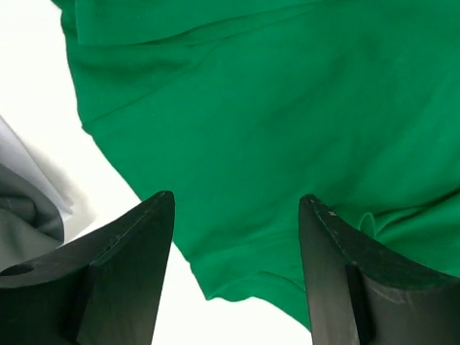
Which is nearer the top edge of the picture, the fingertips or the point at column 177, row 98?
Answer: The point at column 177, row 98.
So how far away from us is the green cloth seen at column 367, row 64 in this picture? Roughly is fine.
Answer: 0.22 meters.
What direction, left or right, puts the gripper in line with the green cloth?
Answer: Right.
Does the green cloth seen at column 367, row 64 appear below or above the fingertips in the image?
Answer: Above.
